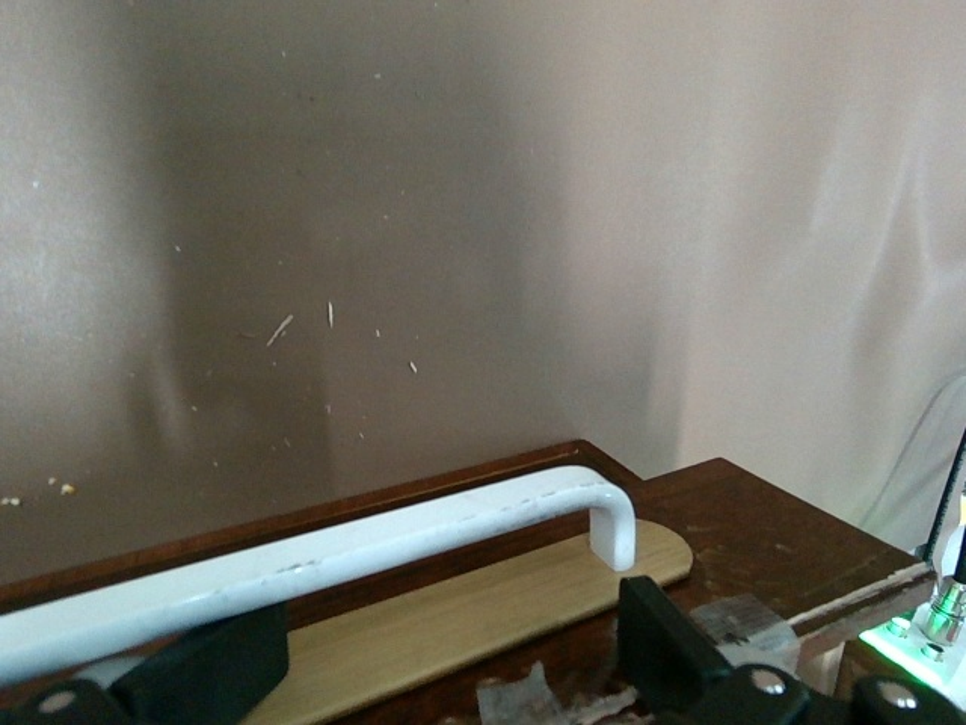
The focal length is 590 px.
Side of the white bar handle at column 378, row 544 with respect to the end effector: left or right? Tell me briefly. For the white bar handle at column 378, row 544, it's left.
